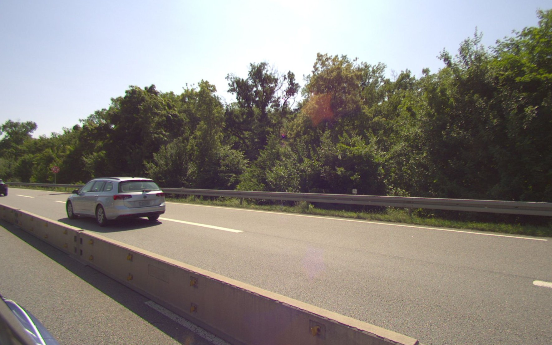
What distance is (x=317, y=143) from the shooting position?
18.2 m

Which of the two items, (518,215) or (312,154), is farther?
(312,154)

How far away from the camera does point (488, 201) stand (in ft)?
26.6

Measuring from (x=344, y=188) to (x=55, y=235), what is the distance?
1135 cm

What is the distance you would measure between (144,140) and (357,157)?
27.6 m

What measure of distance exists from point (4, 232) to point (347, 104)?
16989 mm

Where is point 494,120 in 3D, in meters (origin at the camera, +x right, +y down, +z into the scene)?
(6.54, -1.52, 9.25)

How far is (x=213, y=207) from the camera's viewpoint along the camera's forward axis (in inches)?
598

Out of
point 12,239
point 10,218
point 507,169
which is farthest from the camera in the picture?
point 10,218

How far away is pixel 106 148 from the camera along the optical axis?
3429cm

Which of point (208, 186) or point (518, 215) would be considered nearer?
point (518, 215)

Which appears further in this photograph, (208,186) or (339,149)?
(208,186)

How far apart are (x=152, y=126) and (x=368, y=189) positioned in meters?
23.9

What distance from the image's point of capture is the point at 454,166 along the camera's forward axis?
1042 cm

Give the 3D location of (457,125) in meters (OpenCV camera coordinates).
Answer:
(6.25, -1.59, 10.65)

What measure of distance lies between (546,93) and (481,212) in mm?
3820

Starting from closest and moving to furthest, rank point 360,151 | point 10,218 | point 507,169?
point 507,169, point 10,218, point 360,151

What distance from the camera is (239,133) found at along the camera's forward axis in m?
35.2

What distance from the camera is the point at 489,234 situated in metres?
7.36

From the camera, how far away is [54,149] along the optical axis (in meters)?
53.2

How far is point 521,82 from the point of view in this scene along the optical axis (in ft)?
31.8

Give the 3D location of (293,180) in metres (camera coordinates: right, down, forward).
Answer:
(0.95, 0.45, 16.90)

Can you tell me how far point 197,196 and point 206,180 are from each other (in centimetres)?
1544
